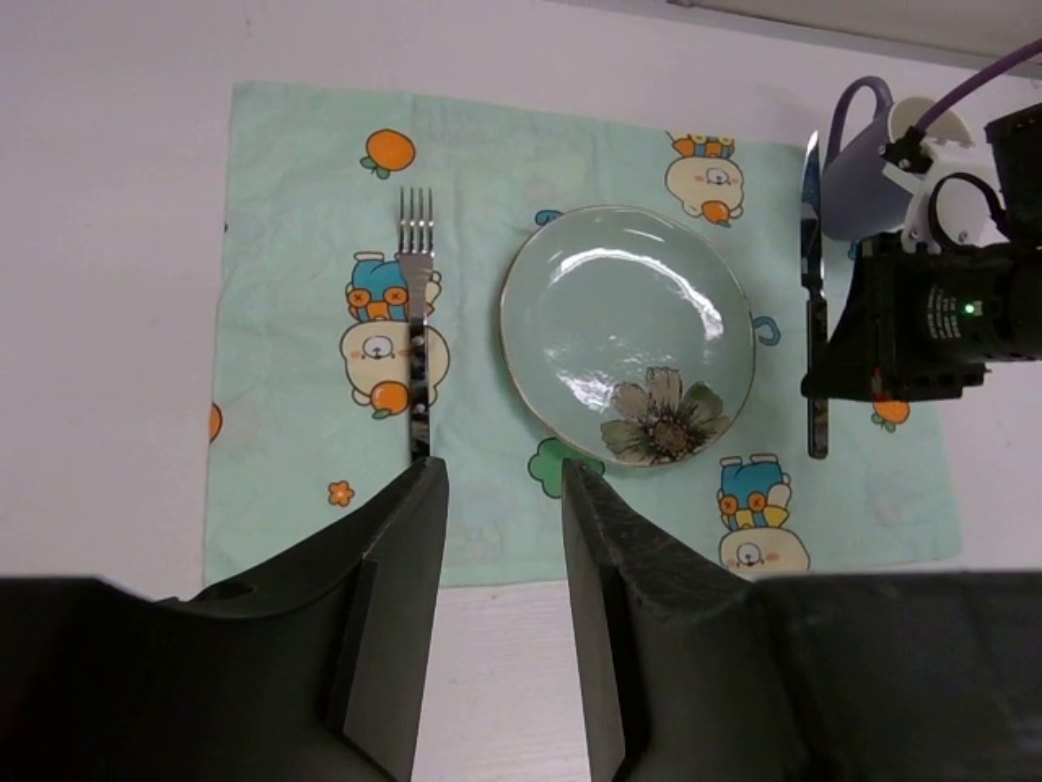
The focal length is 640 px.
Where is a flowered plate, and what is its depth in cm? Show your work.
Position in the image: (627, 321)
Edges: (627, 207), (627, 465)
Size in the image = 465 - 207 = 258 px
Physical size ≈ 19.8 cm
Depth = focal length · physical size / size in the image = 640 · 19.8 / 258 = 49.1 cm
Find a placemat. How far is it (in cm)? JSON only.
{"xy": [310, 435], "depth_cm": 40.7}
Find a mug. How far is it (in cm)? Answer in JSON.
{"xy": [863, 204], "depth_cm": 49.8}
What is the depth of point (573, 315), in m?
0.466
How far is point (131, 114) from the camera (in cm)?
42.7
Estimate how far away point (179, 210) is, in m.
0.420
